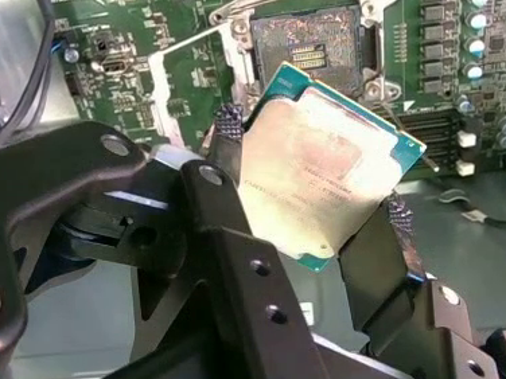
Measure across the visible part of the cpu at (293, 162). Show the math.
Physical size ≈ 4.0 cm
Edges: (245, 133), (373, 209)
Apparent size = √((373 - 245)² + (209 - 133)²) = 149 px
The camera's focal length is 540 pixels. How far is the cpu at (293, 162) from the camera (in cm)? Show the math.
Depth = focal length × physical size / apparent size = 540 × 4.0 / 149 = 14.5 cm
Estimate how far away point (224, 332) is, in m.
0.076
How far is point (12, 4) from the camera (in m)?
0.303
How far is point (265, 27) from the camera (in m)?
0.291
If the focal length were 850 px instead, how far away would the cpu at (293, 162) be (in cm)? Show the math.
Depth = focal length × physical size / apparent size = 850 × 4.0 / 149 = 22.8 cm
